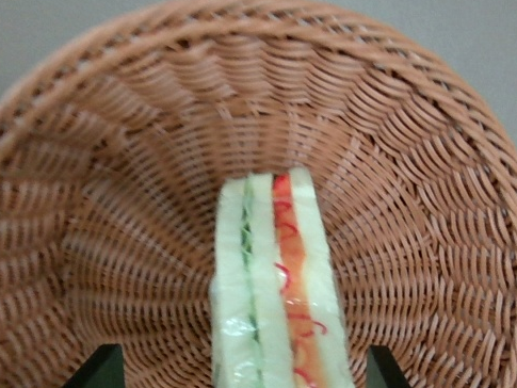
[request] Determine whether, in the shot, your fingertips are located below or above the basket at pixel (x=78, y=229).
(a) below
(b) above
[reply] (a)
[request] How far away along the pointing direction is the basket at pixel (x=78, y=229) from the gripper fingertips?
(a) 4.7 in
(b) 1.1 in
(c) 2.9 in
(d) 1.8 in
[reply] (c)
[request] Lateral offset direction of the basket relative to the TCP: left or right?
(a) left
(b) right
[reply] (a)
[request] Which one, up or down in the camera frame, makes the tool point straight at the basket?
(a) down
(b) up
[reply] (b)
